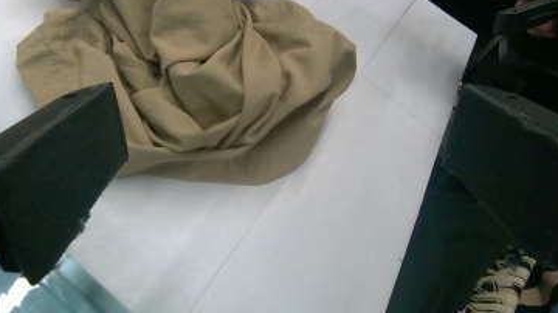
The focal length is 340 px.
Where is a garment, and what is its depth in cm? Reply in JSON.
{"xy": [196, 73], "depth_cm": 19.2}
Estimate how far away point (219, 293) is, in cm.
19.9
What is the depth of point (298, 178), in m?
0.261
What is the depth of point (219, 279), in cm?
20.3
